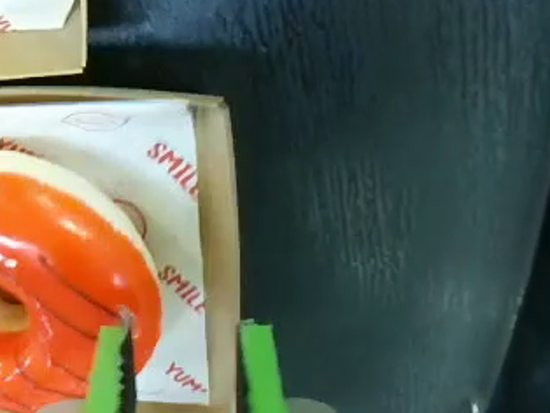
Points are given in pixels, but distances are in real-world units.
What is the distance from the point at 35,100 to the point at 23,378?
82mm

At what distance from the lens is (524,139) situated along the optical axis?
18.4 cm

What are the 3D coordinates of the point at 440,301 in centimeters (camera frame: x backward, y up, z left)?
(-21.5, -3.3, -5.8)

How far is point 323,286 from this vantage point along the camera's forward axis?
210 millimetres

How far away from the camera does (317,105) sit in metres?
0.178

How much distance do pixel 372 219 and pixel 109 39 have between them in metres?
0.096

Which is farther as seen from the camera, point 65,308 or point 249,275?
point 249,275

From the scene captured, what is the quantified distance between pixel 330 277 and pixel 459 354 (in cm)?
6.4

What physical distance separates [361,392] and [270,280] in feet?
0.213

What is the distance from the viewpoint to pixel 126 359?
133 mm

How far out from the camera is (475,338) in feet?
0.734

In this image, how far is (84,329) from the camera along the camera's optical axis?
0.536 ft

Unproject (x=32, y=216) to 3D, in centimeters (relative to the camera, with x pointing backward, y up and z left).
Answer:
(-15.0, -0.3, 6.0)

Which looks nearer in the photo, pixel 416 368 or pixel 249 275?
pixel 249 275

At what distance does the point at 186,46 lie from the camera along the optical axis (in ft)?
0.553

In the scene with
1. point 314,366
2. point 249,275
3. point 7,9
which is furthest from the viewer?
point 314,366

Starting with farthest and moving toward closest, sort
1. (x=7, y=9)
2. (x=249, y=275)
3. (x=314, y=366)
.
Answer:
(x=314, y=366) → (x=249, y=275) → (x=7, y=9)

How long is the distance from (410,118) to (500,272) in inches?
2.65

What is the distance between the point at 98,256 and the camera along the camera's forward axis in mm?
157

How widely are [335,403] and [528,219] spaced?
0.101 metres

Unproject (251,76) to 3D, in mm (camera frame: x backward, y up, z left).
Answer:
(-173, 36, 6)

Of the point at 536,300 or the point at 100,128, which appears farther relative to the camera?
the point at 536,300

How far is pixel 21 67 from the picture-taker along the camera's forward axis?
144 millimetres
